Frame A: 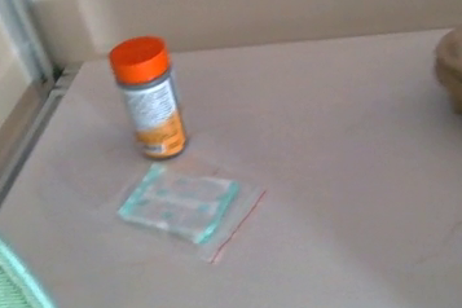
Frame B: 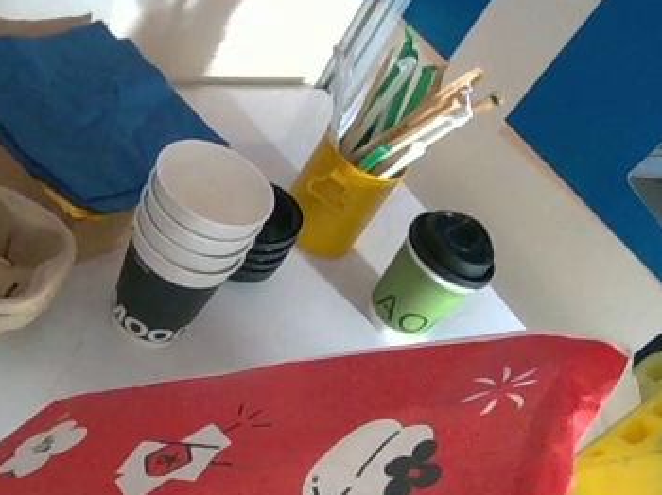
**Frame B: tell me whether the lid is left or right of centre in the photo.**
Right.

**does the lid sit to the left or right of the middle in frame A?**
Left.

